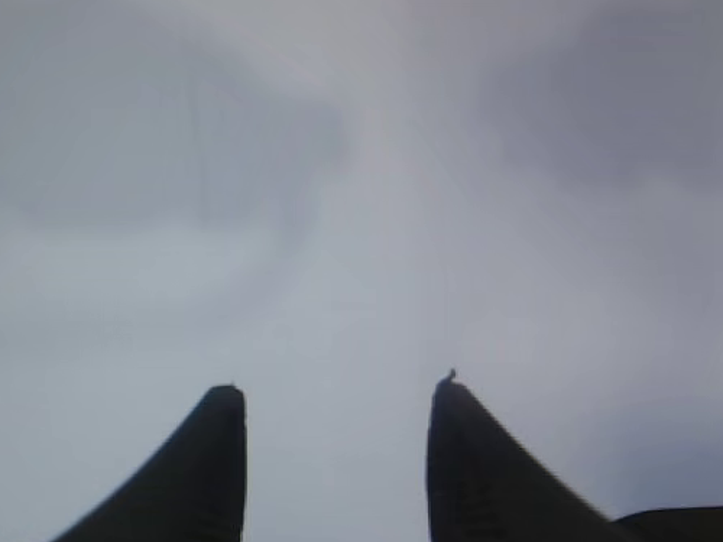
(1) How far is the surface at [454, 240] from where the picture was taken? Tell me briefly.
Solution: Somewhere near 26.0 cm.
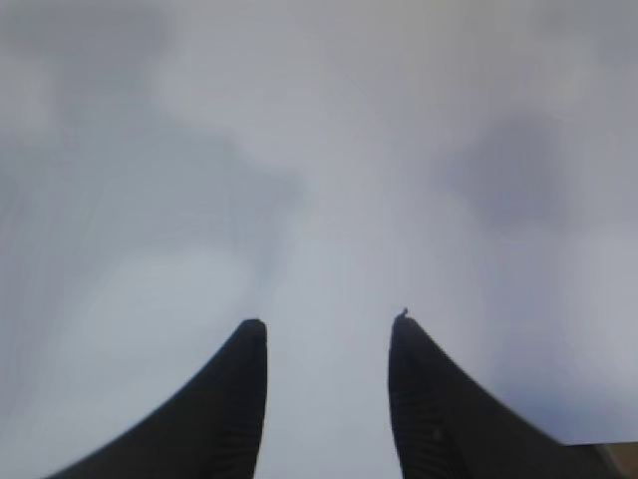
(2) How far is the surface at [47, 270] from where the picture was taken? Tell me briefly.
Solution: Somewhere near 28.6 cm.
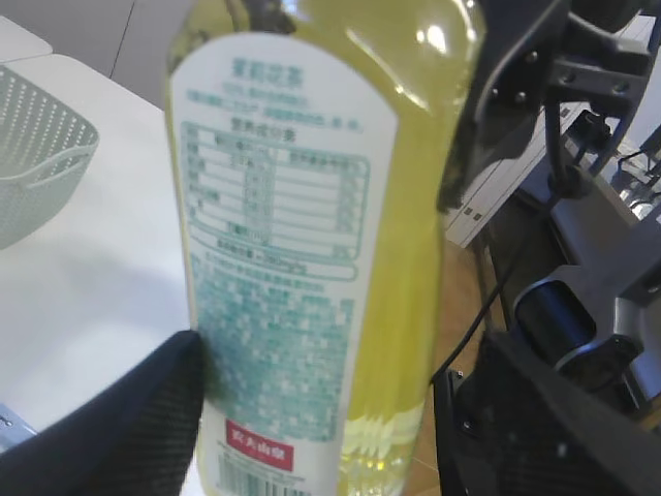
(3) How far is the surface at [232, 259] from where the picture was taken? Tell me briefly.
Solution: Somewhere near 10.0 cm.
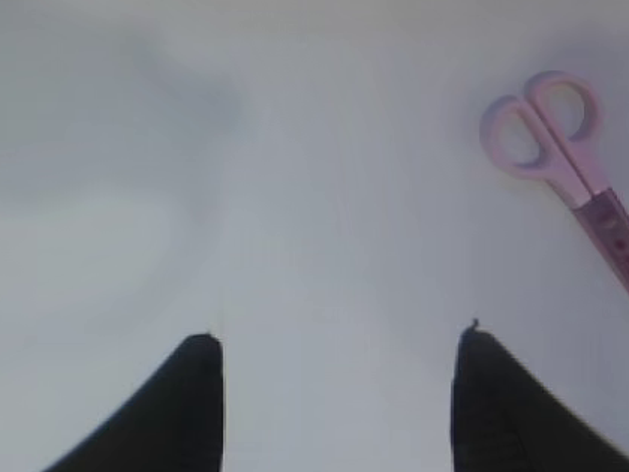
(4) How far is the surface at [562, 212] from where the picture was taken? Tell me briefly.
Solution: Somewhere near 31.4 cm.
